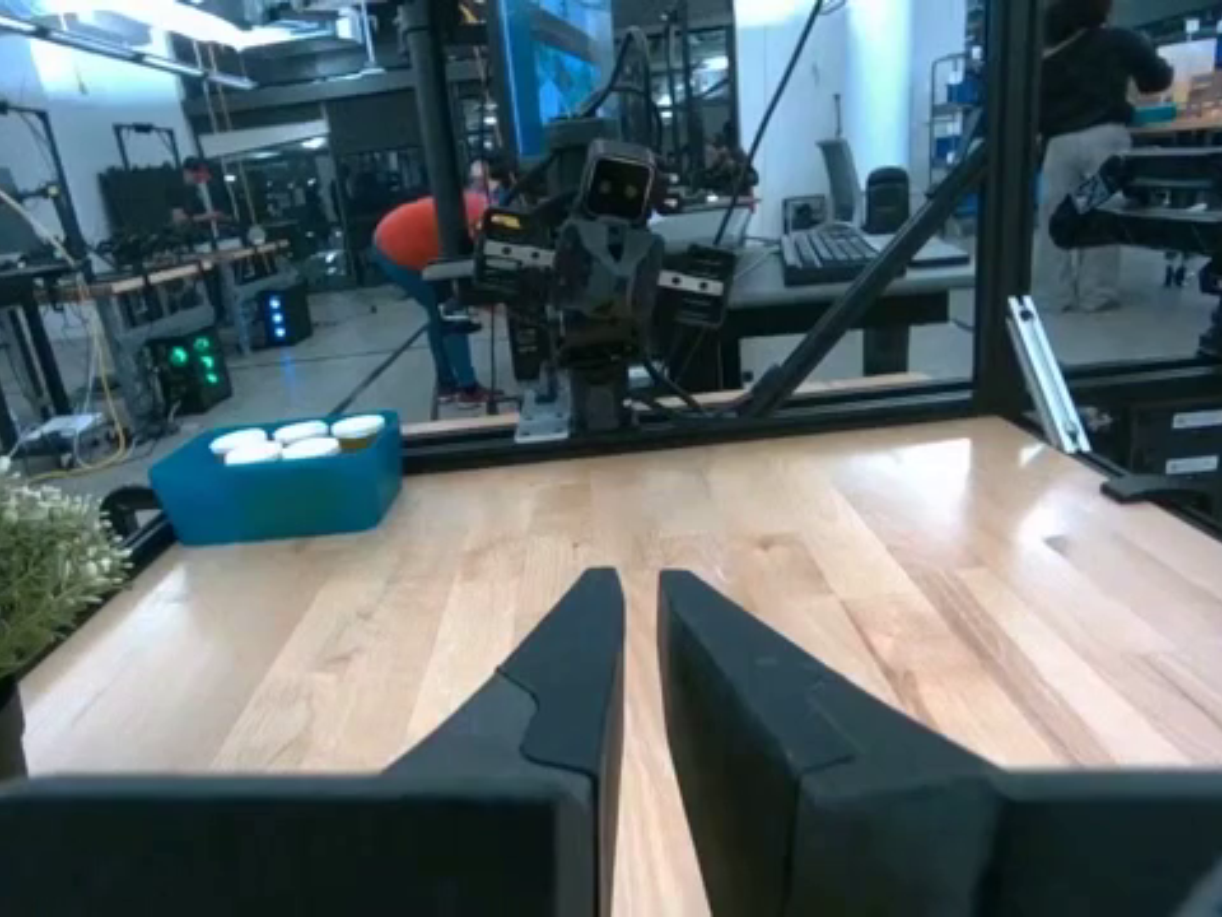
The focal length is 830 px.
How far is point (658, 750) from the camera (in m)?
0.367
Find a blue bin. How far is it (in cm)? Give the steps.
Pixel: (309, 497)
Opposite edges: (157, 490), (400, 469)
Size in pixels = sqrt((400 - 157)^2 + (490 - 469)^2) = 244 px
True size ≈ 19.0 cm
Depth = focal length * true size / size in pixels = 830 * 19.0 / 244 = 64.6 cm
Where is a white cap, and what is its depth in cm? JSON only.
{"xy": [319, 447], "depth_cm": 66.2}
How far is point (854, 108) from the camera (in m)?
3.848
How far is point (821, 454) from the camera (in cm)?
69.4
